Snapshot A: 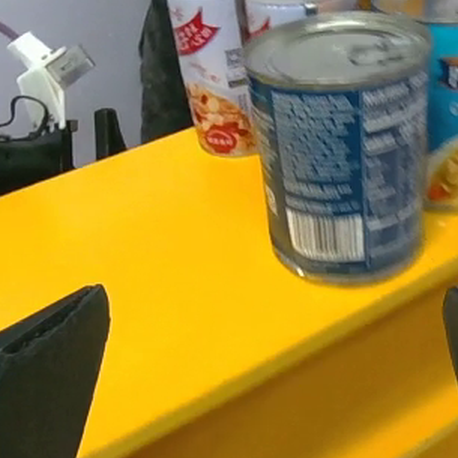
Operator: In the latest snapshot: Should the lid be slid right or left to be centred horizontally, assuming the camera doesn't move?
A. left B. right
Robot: A
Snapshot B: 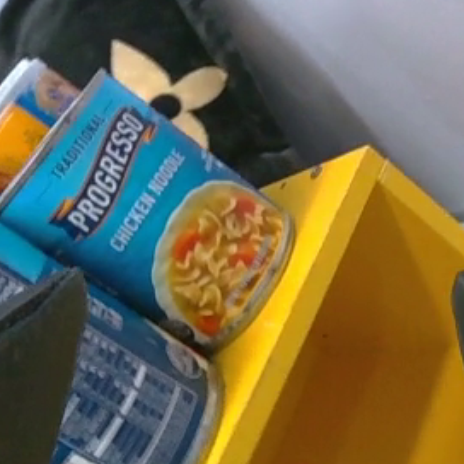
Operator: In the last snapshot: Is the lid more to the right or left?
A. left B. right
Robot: A
